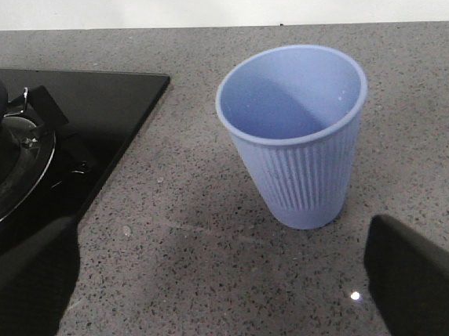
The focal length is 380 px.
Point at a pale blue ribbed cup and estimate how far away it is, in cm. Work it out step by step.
Location: (290, 102)
Endpoints: (268, 206), (301, 44)
Size in the image = sqrt((301 - 268)**2 + (206 - 44)**2) = 165 px
Physical size ~ 10.7 cm
Distance = focal length * physical size / size in the image = 380 * 10.7 / 165 = 24.6 cm
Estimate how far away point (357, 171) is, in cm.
29.4
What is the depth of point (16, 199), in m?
0.340
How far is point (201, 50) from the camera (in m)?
0.457
